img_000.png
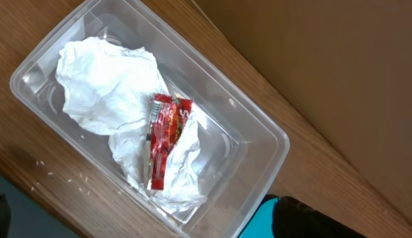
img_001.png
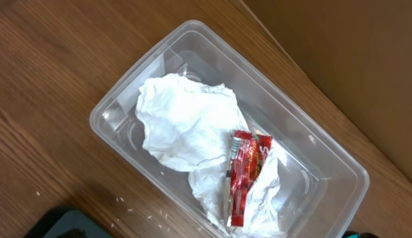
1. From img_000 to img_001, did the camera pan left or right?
left
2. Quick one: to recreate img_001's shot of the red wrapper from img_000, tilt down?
no
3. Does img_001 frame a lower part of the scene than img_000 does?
no
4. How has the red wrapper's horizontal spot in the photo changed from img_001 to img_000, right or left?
left
